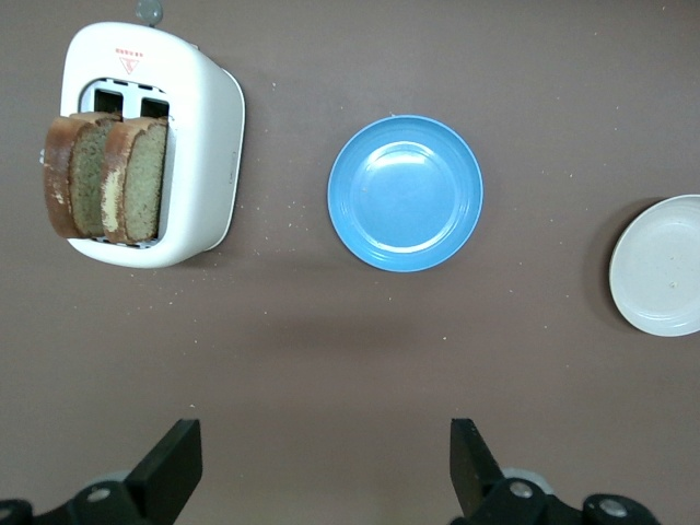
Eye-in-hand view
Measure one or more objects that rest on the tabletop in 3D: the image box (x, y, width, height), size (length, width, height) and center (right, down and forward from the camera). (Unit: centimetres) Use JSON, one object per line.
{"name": "blue plate", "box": [328, 116, 155, 156], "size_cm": [19.3, 19.3, 2.1], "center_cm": [7.1, -8.7, 55.4]}

